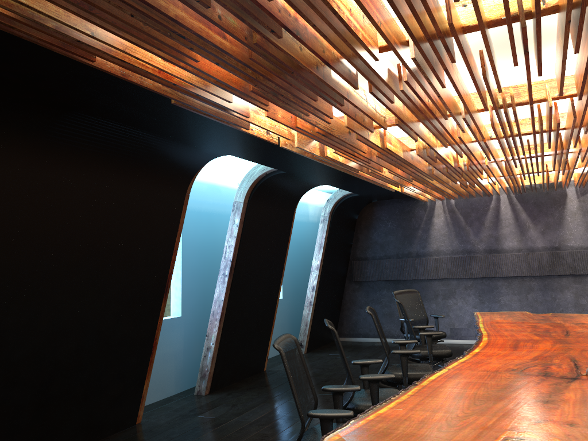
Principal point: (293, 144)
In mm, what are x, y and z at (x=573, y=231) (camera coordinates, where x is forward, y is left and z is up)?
(9757, -5424, -1681)

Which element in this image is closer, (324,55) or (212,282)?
(324,55)

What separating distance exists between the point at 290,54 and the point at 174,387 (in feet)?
20.1

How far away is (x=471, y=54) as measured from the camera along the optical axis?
11.3 feet

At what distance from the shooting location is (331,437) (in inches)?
107

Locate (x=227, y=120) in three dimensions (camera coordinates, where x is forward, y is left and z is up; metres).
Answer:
(4.16, 0.55, 0.20)

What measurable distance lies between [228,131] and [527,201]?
761 cm

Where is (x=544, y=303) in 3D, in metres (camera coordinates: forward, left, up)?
(9.75, -4.84, -3.07)

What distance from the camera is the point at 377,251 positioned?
37.3ft

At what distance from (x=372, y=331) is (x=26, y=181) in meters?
8.77

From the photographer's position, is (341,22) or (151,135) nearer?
(341,22)

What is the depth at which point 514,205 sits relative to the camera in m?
10.3

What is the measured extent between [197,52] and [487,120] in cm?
530

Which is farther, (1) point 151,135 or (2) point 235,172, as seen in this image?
(2) point 235,172

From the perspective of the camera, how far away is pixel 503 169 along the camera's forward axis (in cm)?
782

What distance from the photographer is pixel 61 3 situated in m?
2.26

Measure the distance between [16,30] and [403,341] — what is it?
511 cm

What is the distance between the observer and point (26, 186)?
14.1 feet

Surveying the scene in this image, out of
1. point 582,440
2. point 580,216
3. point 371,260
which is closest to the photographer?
point 582,440

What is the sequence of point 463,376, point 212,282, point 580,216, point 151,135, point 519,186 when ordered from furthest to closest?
point 580,216 > point 519,186 > point 212,282 > point 151,135 > point 463,376

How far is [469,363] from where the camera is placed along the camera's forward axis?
4.41 m

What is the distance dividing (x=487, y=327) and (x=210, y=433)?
371cm

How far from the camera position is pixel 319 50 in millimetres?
2964
